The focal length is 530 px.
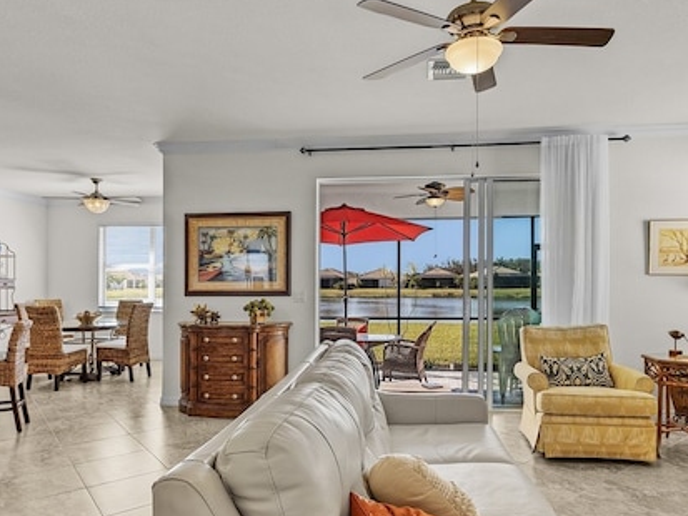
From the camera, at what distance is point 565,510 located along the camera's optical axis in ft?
9.55

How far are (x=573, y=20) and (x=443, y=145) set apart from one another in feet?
7.52

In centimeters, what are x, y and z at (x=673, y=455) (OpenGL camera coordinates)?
(249, -149, -386)

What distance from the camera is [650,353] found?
4.75m

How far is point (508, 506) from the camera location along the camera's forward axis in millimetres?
1846

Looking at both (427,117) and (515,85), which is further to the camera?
(427,117)

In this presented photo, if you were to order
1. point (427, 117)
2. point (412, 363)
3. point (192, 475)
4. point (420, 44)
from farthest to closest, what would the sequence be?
1. point (412, 363)
2. point (427, 117)
3. point (420, 44)
4. point (192, 475)

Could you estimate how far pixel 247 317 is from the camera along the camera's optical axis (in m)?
5.49

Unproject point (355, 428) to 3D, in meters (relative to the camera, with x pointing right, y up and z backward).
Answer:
(0.04, -0.52, -1.62)

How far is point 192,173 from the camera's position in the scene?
558cm

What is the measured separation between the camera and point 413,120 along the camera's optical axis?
15.4ft

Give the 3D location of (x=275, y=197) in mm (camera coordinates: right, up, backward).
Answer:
(-679, 607, -5437)

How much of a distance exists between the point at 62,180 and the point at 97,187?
0.43 m

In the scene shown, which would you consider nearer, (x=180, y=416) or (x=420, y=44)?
(x=420, y=44)

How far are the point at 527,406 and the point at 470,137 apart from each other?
254 centimetres

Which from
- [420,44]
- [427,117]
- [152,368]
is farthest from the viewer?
[152,368]

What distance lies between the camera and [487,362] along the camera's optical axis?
510cm

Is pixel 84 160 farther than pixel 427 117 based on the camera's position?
Yes

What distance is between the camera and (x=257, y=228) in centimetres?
545

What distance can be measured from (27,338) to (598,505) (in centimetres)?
473

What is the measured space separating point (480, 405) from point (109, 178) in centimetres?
620

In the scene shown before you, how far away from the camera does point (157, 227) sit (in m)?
8.91

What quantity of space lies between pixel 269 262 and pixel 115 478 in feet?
8.16
